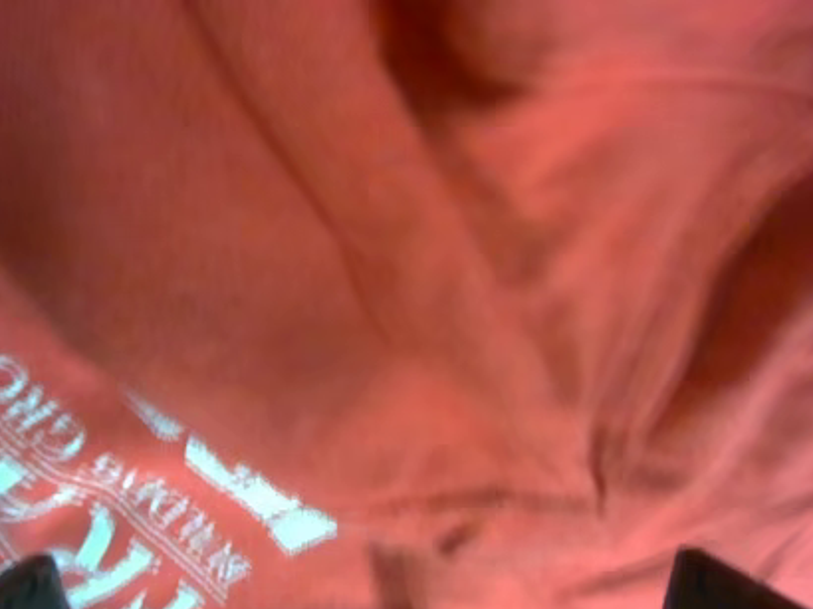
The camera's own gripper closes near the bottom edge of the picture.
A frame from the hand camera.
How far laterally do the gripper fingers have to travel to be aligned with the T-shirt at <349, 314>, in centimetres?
Approximately 0.4 centimetres to the left.
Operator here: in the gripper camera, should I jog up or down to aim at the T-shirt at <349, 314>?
Go up to aim at the T-shirt at <349, 314>.
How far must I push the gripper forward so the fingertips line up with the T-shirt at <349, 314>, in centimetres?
5.6 centimetres from the fingertips.
